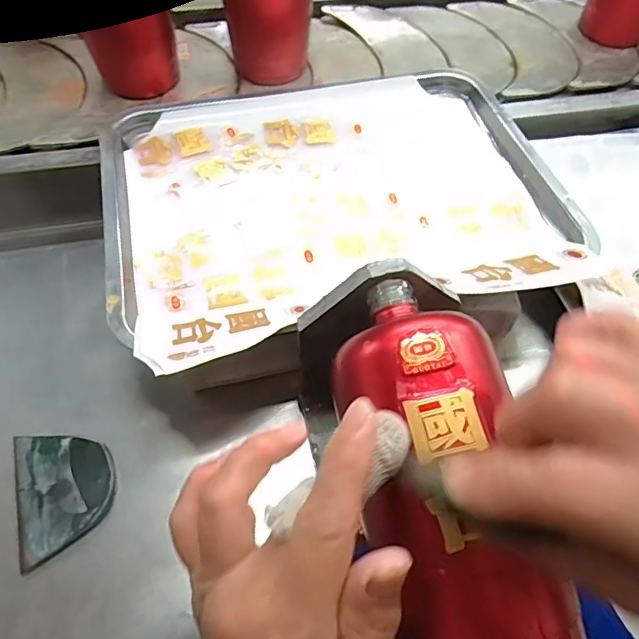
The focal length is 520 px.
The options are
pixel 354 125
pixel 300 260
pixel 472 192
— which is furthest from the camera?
pixel 354 125

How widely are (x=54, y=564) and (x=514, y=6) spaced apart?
0.741m

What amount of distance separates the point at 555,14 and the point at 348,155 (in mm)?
400

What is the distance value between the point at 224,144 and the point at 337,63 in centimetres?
20.2

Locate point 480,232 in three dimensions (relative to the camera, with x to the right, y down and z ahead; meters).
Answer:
(0.122, -0.066, 0.397)

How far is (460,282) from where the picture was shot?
1.152ft

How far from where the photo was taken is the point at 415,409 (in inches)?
8.67

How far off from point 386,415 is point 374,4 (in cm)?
58.6

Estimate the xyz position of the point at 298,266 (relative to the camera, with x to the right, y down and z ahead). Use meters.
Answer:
(-0.015, -0.039, 0.379)

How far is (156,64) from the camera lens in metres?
0.509

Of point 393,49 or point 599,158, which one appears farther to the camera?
point 393,49

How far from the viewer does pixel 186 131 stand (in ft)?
1.489

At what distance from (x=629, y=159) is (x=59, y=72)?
0.577 metres

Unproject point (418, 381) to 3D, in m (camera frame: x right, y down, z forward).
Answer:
(0.042, 0.027, 0.224)

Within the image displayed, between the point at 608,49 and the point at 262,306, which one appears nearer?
the point at 262,306

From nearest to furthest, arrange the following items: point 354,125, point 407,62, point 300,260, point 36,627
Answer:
point 36,627
point 300,260
point 354,125
point 407,62

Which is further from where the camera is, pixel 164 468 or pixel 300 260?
pixel 300 260

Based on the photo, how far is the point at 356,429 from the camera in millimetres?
187

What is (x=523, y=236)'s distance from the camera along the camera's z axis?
1.285ft

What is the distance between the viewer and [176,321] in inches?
13.35

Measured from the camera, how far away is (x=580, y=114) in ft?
1.722

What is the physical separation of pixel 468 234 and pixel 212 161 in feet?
0.714

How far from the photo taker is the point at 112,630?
11.43 inches
